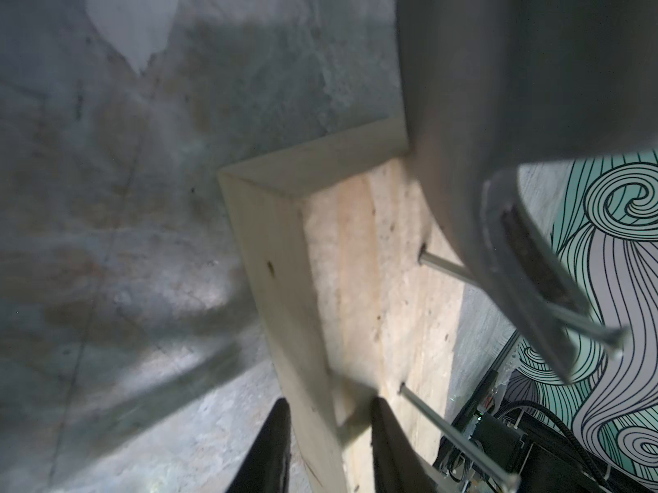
Q1. How far must the end effector travel sideways and vertically to aim directly at the wooden block at pixel (333, 223)? A rough figure will do. Spell it out.
A1. right by zero inches and up by three inches

